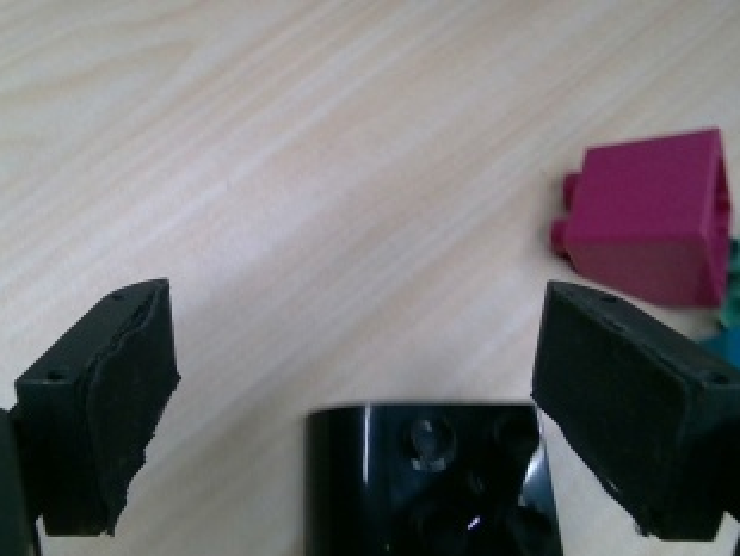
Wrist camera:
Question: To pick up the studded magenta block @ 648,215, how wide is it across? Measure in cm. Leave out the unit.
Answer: 4.5

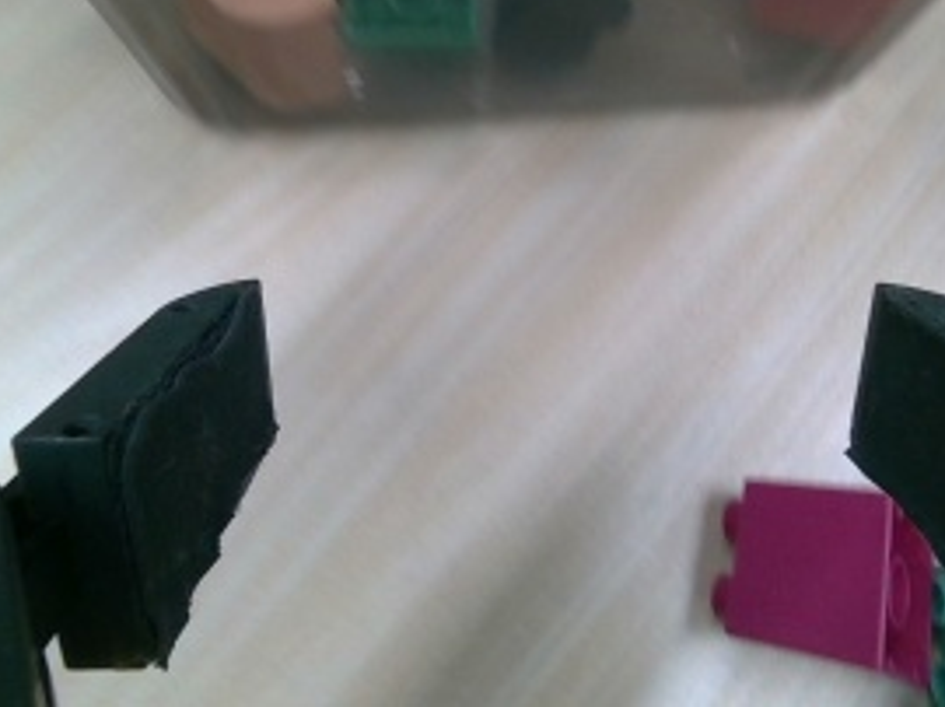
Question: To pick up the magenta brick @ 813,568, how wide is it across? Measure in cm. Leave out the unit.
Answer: 4.1

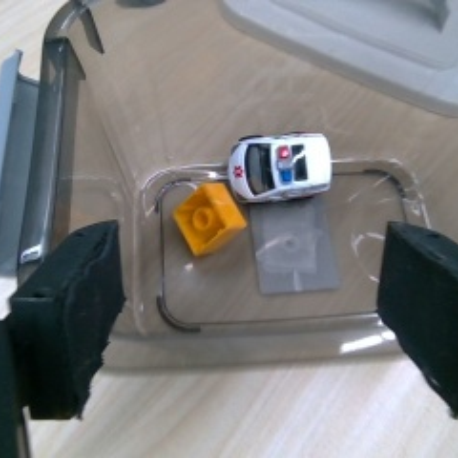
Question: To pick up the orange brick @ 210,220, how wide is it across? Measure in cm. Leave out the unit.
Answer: 3.8

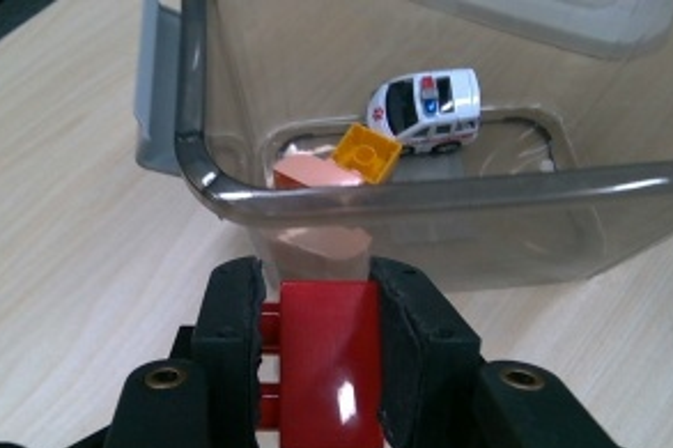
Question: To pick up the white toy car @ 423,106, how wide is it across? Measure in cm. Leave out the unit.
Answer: 6.3

